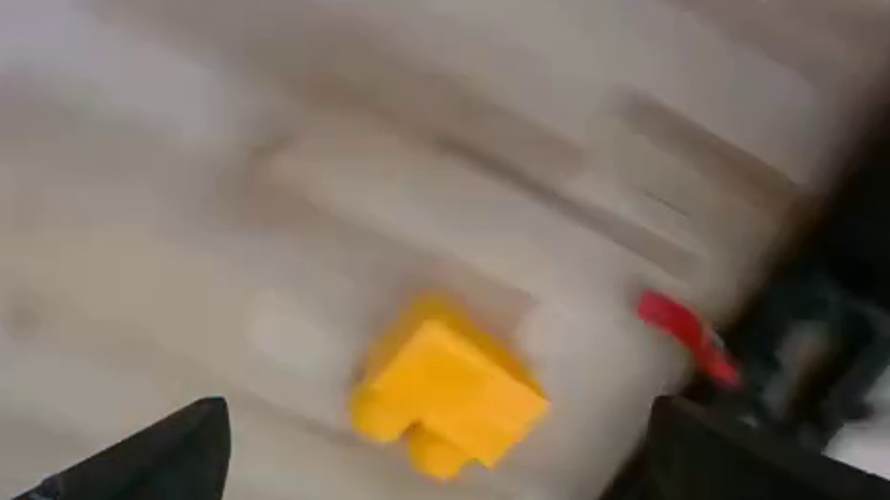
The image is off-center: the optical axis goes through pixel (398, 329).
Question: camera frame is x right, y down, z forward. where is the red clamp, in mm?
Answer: (129, 9, 275)

